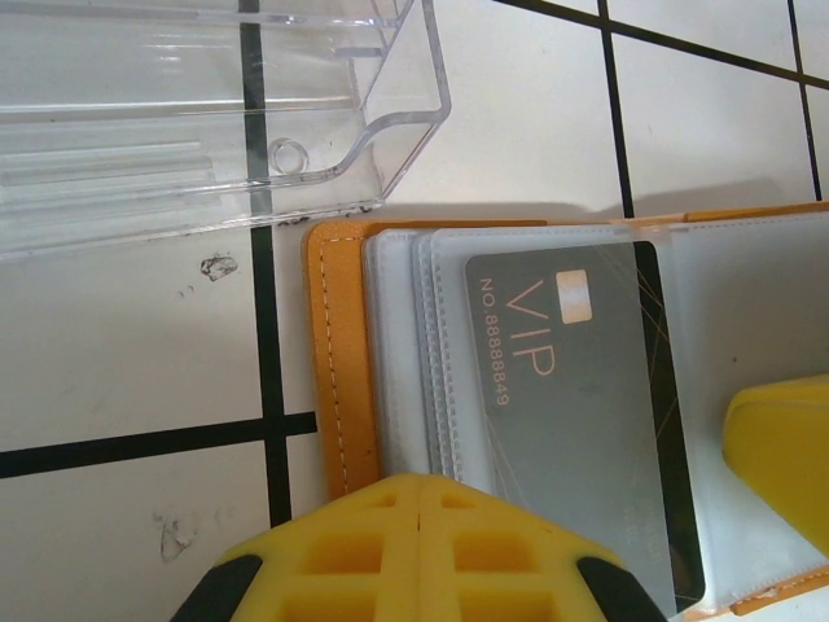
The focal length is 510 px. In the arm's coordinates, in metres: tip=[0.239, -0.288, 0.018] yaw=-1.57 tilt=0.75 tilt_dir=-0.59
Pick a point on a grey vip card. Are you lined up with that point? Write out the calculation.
Grey vip card: at (583, 389)
Spot straight below the gripper: (393, 489)
Error right in the image ≈ 0.036 m
Error up in the image ≈ 0.020 m
Image right, in the arm's axes = (cos(yaw), sin(yaw)) = (cos(-1.57), sin(-1.57)) = (0.001, -1.000)
Image up, in the arm's axes = (-sin(yaw), cos(yaw)) = (1.000, 0.001)
Move = error right * image right + error up * image up = 0.036 * (0.001, -1.000) + 0.020 * (1.000, 0.001) = (0.020, -0.036) m
New position = tip + move = (0.239, -0.288) + (0.020, -0.036) = (0.259, -0.324) m
Length of the move = sqrt(0.020^2 + (-0.036)^2) = 0.041 m
Lined up (within 0.02 m)? 0.041 >= 0.02, so no
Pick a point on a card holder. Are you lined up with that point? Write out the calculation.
Card holder: at (343, 428)
Spot straight below the gripper: (393, 489)
Error right in the image ≈ -0.013 m
Error up in the image ≈ 0.013 m
Image right, in the arm's axes = (cos(yaw), sin(yaw)) = (cos(-1.57), sin(-1.57)) = (0.001, -1.000)
Image up, in the arm's axes = (-sin(yaw), cos(yaw)) = (1.000, 0.001)
Move = error right * image right + error up * image up = -0.013 * (0.001, -1.000) + 0.013 * (1.000, 0.001) = (0.013, 0.013) m
New position = tip + move = (0.239, -0.288) + (0.013, 0.013) = (0.252, -0.275) m
Length of the move = sqrt(0.013^2 + 0.013^2) = 0.018 m
Lined up (within 0.02 m)? 0.018 < 0.02, so yes
